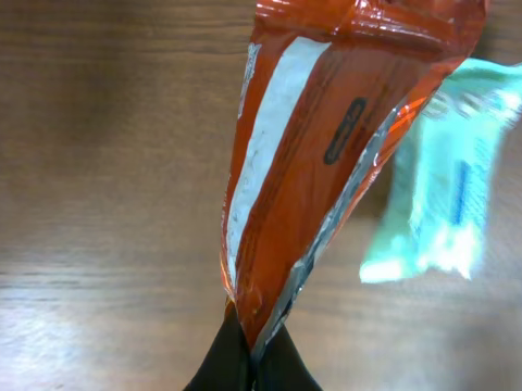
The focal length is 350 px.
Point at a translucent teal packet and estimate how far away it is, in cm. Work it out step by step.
Location: (427, 237)
Edges: (410, 276), (494, 63)
Span in the image = sqrt((494 - 410)**2 + (276 - 63)**2) = 229 px
Actual span ~ 11.7 cm
Depth = focal length * actual span / span in the image = 350 * 11.7 / 229 = 17.9 cm
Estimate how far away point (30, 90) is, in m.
0.23
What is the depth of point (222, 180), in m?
0.23
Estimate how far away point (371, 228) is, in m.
0.23
